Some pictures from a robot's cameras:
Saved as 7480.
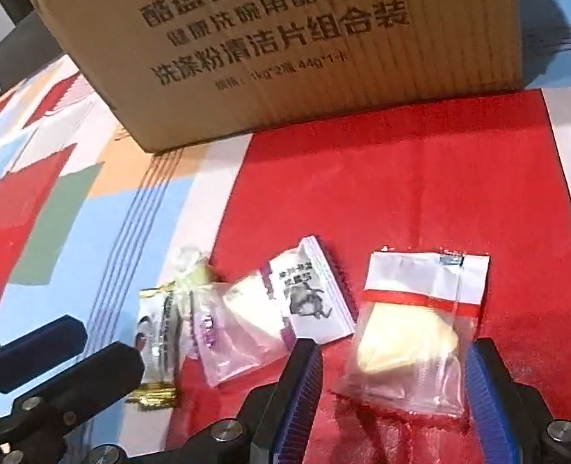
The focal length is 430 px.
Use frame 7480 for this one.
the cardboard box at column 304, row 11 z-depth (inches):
7
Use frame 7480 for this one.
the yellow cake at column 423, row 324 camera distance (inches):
5
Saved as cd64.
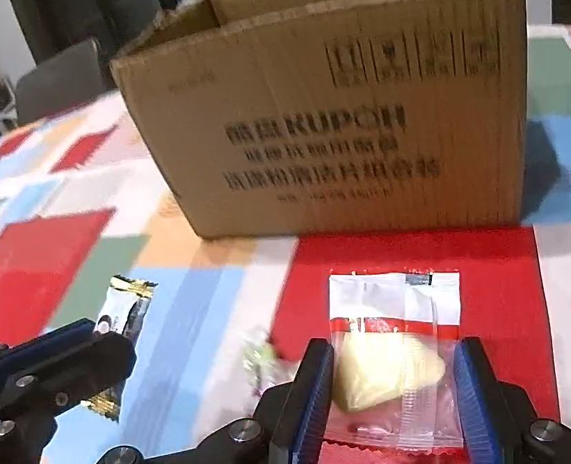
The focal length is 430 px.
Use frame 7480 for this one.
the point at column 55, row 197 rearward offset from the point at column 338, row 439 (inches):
8
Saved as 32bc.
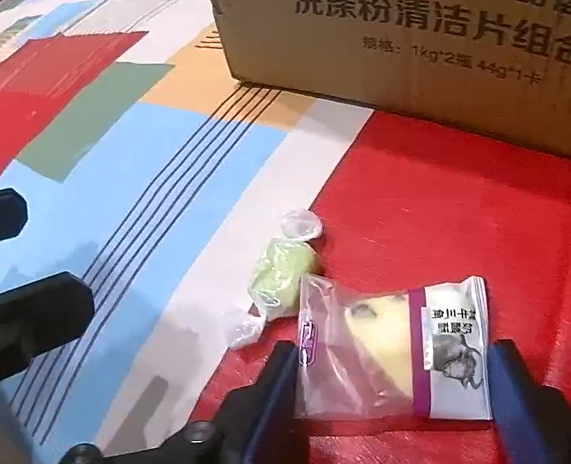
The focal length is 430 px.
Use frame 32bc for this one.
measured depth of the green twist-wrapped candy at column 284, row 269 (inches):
5
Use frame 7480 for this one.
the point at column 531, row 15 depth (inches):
8
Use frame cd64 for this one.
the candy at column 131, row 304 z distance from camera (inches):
6
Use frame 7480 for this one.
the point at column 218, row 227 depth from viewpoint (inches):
8
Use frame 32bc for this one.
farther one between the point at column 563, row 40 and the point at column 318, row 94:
point at column 318, row 94
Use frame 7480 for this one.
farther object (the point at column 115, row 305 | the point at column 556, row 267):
point at column 115, row 305
